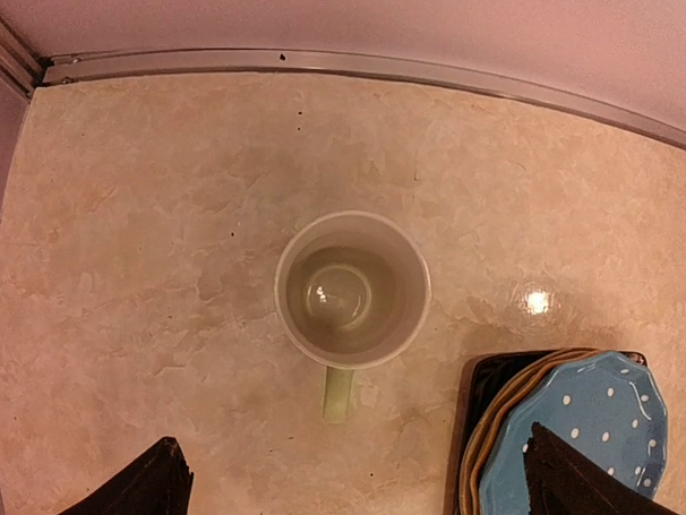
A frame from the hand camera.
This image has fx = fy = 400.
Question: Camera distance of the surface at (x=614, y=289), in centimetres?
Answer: Approximately 32.6cm.

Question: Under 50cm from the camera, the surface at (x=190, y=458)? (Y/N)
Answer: Y.

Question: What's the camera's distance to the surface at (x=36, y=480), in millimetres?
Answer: Approximately 250mm.

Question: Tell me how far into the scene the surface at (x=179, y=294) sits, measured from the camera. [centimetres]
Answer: Approximately 29.1cm.

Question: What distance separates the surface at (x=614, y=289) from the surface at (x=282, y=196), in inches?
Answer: Approximately 12.6in.

